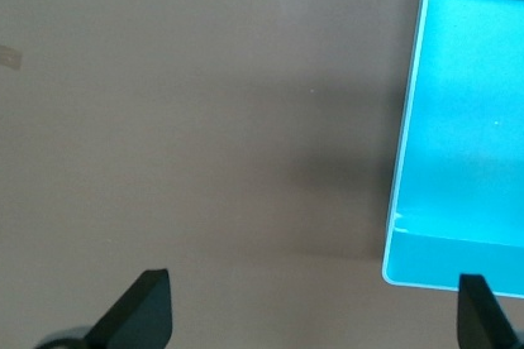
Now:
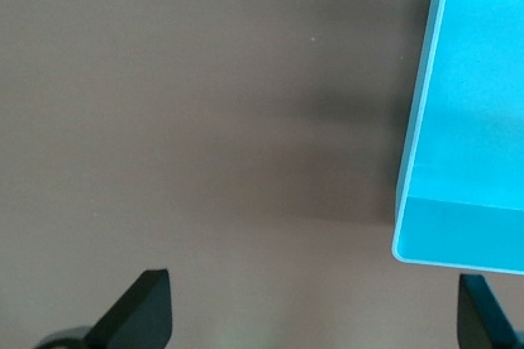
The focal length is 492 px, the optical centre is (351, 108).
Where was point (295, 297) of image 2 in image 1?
[293, 334]
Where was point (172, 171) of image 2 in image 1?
[184, 210]
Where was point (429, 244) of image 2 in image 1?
[415, 270]
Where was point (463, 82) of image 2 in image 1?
[441, 127]
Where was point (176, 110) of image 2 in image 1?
[191, 154]
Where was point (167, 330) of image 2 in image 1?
on the gripper
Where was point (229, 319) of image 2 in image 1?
out of view
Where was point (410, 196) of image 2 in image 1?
[397, 230]
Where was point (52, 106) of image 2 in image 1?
[81, 151]
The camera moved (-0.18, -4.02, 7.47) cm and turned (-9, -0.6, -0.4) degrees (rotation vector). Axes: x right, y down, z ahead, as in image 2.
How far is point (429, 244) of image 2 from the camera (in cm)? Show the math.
Match in image 1: (415, 270)
Lens distortion: small
Without the rotation = (415, 270) rotated by (9, 0.6, 0.4) degrees = (417, 189)
Shift in y = 189 − 244 = -55 px
Pixels from centre = 189 − 108 = 81 px
Depth = (focal length × move down − pixels from centre × move ahead) / shift = (492 × (-4.02) − 81 × 7.47) / (-55) = (-1977.84 − 605.07) / (-55) = -2582.91 / (-55) = 47.0 cm
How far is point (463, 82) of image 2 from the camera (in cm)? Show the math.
Match in image 1: (441, 127)
Lens distortion: small
Without the rotation = (441, 127) rotated by (9, 0.6, 0.4) degrees = (447, 50)
Shift in y = 50 − 82 = -32 px
Pixels from centre = 50 − 108 = -58 px
Depth = (focal length × move down − pixels from centre × move ahead) / shift = (492 × (-4.02) − (-58) × 7.47) / (-32) = (-1977.84 − (-433.26)) / (-32) = -1544.58 / (-32) = 48.3 cm
